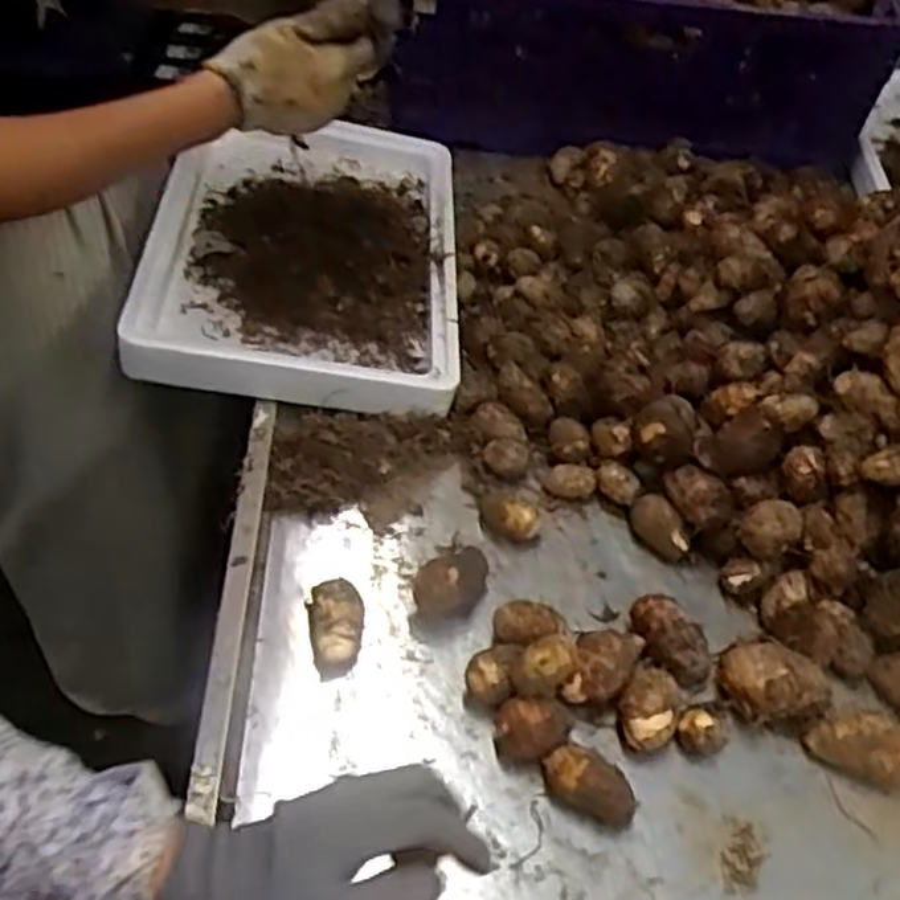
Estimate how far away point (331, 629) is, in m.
0.678
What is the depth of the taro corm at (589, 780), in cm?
61.6
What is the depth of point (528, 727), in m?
0.621
